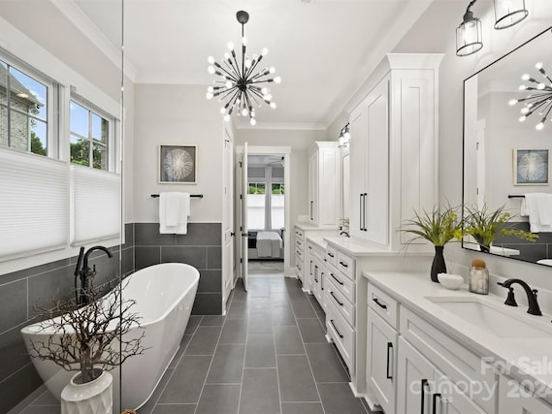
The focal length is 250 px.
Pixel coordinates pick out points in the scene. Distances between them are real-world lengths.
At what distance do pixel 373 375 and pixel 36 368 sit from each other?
175cm

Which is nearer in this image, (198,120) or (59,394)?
(59,394)

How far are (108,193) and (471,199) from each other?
203cm

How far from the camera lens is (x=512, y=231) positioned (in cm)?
132

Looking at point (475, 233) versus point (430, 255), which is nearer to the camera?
point (475, 233)

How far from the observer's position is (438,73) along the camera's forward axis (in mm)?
1876

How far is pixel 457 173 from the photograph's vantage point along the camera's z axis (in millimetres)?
1734

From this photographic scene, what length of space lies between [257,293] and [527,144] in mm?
3527

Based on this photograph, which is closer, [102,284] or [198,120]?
[102,284]

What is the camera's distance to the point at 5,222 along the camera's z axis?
26.1 inches

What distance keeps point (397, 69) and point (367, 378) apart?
2.18 m

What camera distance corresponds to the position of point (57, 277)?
89cm

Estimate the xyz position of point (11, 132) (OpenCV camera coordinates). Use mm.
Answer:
(-740, -208, 691)

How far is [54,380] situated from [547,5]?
2518 millimetres

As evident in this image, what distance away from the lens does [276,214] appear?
26.7 ft

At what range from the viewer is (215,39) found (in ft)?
7.90

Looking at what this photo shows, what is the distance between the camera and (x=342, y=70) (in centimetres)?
301

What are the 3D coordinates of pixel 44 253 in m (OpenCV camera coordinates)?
(-0.77, 0.15, 0.83)

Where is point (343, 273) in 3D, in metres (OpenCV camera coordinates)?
(0.54, 0.54, 2.07)

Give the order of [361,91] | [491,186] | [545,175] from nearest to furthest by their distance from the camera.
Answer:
[545,175] < [491,186] < [361,91]

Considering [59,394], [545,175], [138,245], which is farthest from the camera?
[138,245]

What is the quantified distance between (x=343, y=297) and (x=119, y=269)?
1.61m

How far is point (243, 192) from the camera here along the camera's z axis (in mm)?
3993
